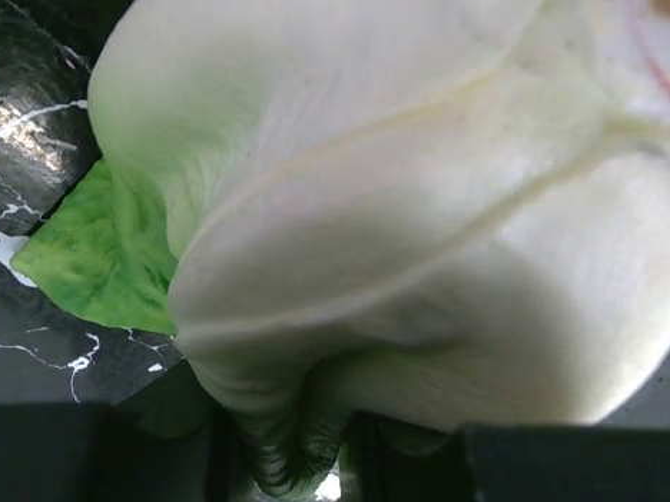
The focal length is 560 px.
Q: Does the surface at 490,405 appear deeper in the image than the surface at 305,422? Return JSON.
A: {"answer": false}
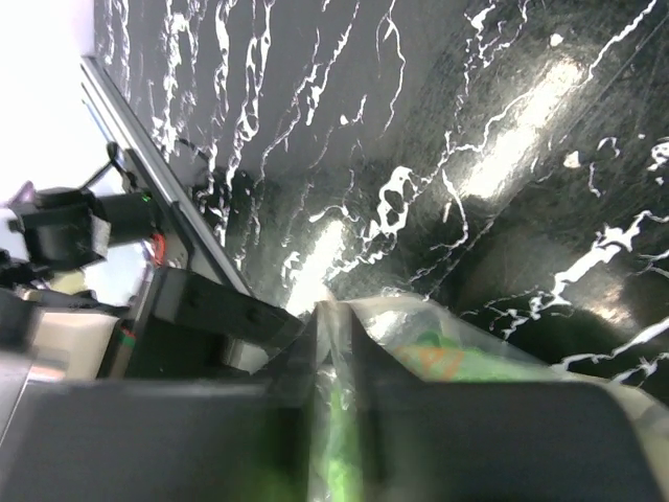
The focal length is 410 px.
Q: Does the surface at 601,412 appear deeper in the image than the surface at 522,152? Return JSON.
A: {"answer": false}
